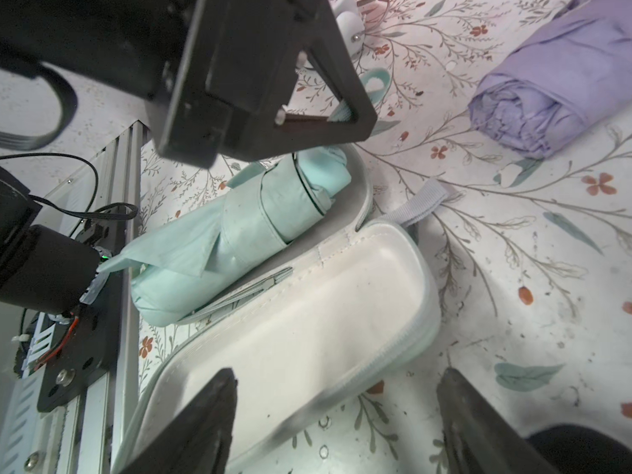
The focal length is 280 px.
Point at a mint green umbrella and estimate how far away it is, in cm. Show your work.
Position in the image: (216, 249)
Opposite edges: (131, 296), (345, 157)
Size in the image = sqrt((345 - 131)^2 + (296 - 157)^2) = 255 px
Real size ≈ 16.1 cm
Distance from the camera = focal length * real size / size in the image = 280 * 16.1 / 255 = 17.7 cm
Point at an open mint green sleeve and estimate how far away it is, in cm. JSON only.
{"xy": [313, 323], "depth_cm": 16.5}
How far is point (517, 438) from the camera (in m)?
0.066
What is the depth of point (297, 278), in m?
0.172
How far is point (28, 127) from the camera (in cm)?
43.9
